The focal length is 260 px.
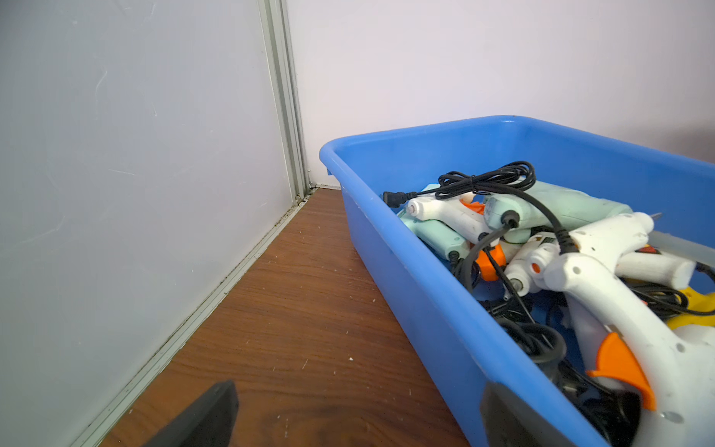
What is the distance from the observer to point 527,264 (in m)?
0.215

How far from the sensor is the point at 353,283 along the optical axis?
0.308m

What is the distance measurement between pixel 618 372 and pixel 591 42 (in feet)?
1.240

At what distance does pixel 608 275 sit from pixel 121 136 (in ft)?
1.337

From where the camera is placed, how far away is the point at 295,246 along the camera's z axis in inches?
14.64

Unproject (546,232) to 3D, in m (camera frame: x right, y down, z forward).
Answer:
(0.175, 0.008, 0.241)

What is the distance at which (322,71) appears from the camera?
458mm

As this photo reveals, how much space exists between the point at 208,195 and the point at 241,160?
3.10 inches

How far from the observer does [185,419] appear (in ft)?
0.218

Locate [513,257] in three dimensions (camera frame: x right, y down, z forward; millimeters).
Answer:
(148, 31, 247)

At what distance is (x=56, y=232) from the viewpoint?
200mm

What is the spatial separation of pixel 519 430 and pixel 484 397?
20mm

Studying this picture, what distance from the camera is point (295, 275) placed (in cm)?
32.2

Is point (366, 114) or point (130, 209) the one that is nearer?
point (130, 209)

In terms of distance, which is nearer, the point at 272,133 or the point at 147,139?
the point at 147,139

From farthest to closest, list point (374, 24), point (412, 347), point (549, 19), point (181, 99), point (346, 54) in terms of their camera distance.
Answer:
point (346, 54)
point (374, 24)
point (549, 19)
point (181, 99)
point (412, 347)

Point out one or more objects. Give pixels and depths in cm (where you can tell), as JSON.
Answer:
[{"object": "orange trigger", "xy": [625, 364], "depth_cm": 15.0}, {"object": "box wall", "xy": [404, 277]}]

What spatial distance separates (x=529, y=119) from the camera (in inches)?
14.68
